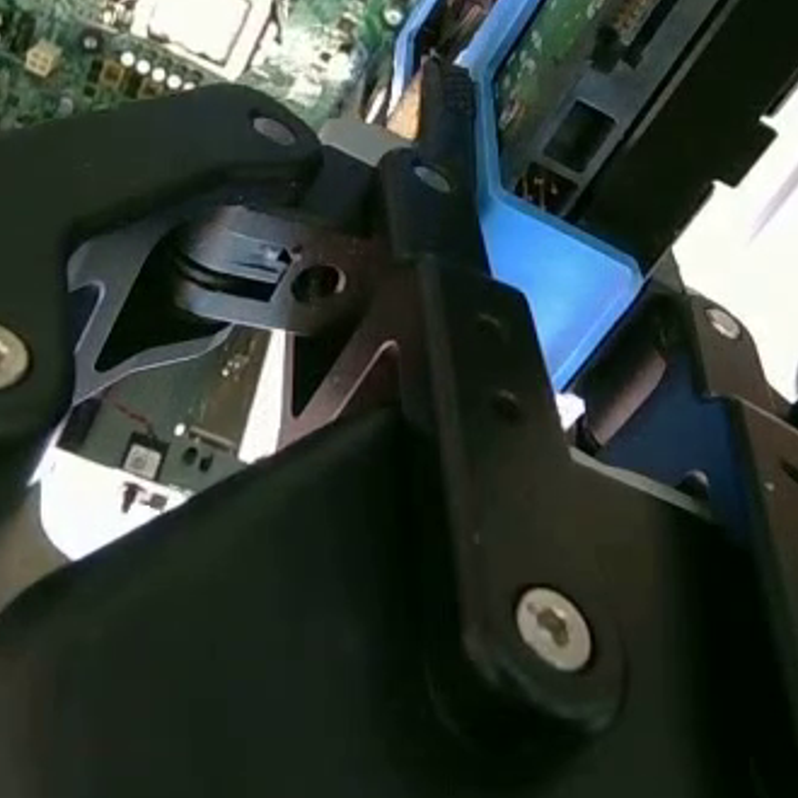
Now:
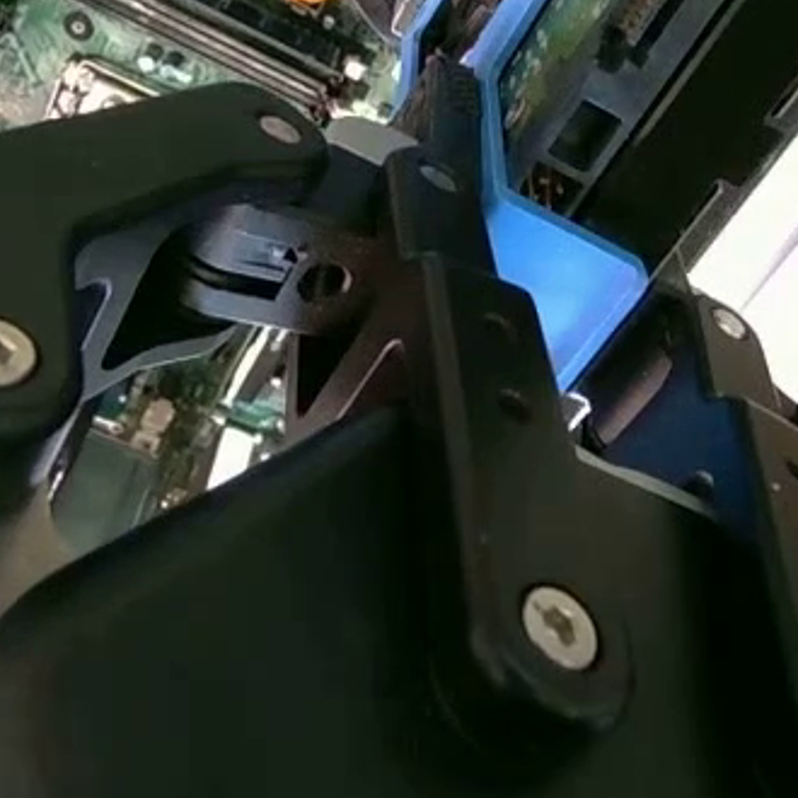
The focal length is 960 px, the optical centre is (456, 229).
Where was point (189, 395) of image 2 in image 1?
hidden
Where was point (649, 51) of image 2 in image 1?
moved
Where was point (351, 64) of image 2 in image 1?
out of view
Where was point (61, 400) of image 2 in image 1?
on the gripper
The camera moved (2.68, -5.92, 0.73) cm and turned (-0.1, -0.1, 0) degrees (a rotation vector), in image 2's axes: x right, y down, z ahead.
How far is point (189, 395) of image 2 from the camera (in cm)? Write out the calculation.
Match in image 1: hidden, so can't triangulate
Estimated depth ≈ 47.3 cm
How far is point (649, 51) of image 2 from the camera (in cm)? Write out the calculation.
Match in image 1: it moved, so can't triangulate
Estimated depth ≈ 12.9 cm
